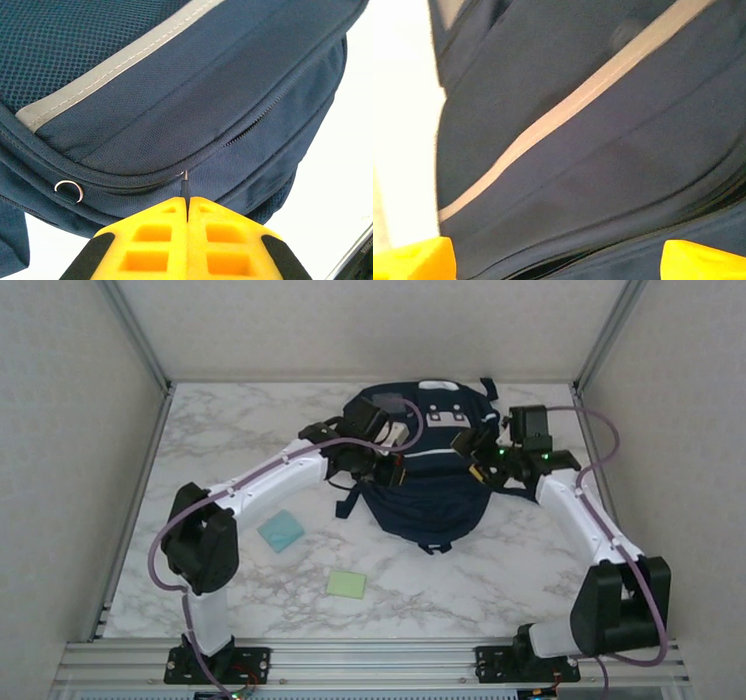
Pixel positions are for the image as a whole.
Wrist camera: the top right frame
lens-to-point at x=413, y=81 distance: 54.7 cm.
depth excess of the point at x=394, y=154 over the point at x=487, y=11: 37.0 cm.
distance camera to the point at x=546, y=214: 22.1 cm.
the point at x=390, y=186 observed depth: 69.1 cm.
the point at x=403, y=151 range from camera: 61.6 cm.
distance from camera to the point at x=460, y=20: 31.5 cm.
